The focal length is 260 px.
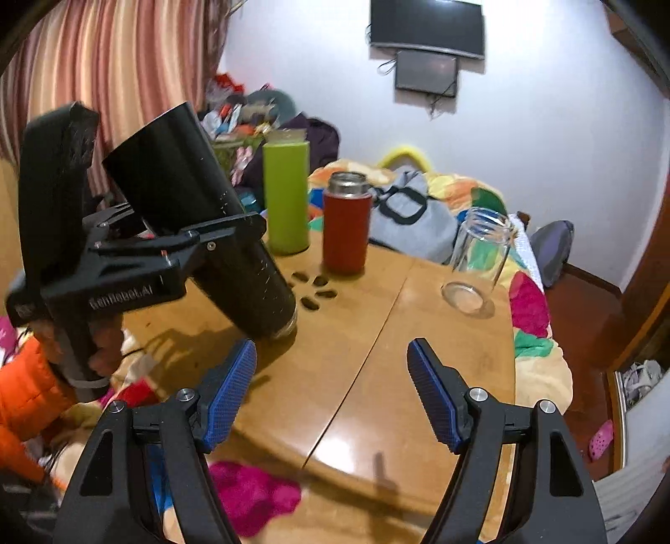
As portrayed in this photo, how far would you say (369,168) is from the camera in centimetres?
102.3

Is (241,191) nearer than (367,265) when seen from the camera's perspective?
No

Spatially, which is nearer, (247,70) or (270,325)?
(270,325)

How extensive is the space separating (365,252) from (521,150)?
1.653m

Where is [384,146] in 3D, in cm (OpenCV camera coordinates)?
(39.2, -91.9, 162.0)

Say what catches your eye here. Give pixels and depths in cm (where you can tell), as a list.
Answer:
- wooden table (377, 334): 25.7 cm
- green bottle (287, 196): 33.8 cm
- red flask (348, 221): 30.0 cm
- tall black metal cup (201, 217): 13.0 cm
- clear glass jar (480, 259)

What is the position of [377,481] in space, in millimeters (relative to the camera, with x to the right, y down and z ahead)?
(35, 146, 141)

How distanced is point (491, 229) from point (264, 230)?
0.786ft

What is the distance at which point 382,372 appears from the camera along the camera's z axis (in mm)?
219

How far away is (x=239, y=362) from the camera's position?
0.096 metres

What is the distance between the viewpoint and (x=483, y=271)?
0.259 m

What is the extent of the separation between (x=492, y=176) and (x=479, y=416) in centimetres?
182.8

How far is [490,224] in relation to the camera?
0.810 feet

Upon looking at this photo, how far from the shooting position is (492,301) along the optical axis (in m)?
0.306

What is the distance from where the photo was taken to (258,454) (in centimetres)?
17.5

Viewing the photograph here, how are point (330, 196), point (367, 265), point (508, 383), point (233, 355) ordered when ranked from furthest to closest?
1. point (367, 265)
2. point (330, 196)
3. point (508, 383)
4. point (233, 355)

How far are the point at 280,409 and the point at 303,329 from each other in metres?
0.092

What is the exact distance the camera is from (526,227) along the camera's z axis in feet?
3.060
